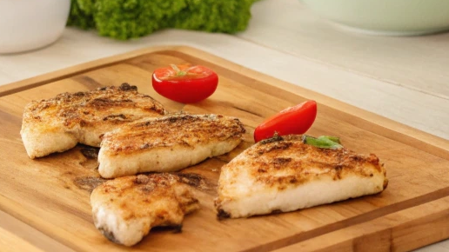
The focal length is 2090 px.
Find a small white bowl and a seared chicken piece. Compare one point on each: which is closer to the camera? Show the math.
Small white bowl: pixel (12, 9), depth ~ 165.8 cm
Seared chicken piece: pixel (295, 178), depth ~ 135.5 cm
Compare the depths: 135.5 < 165.8
Closer to the camera: seared chicken piece
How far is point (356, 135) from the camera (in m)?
1.483
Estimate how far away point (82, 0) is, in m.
1.712
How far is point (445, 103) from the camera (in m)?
1.581
